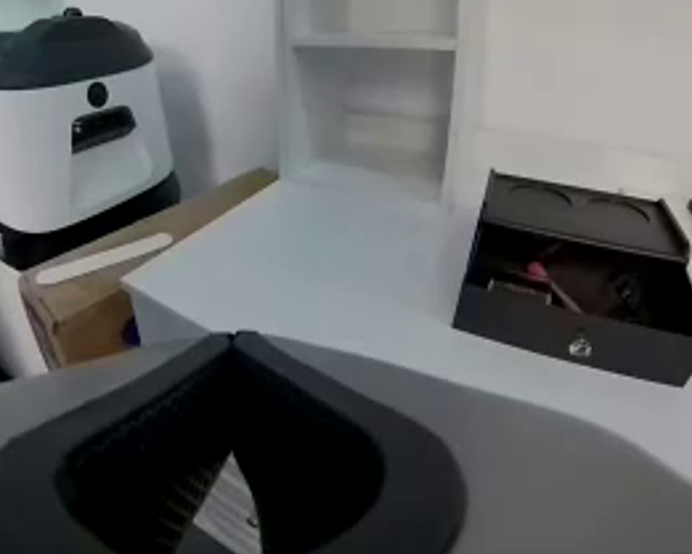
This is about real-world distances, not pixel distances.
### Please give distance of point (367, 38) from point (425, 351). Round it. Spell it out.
Forty-two centimetres.

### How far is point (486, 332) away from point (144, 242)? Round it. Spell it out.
Fifty-four centimetres.

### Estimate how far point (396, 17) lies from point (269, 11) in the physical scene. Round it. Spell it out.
Thirty centimetres.

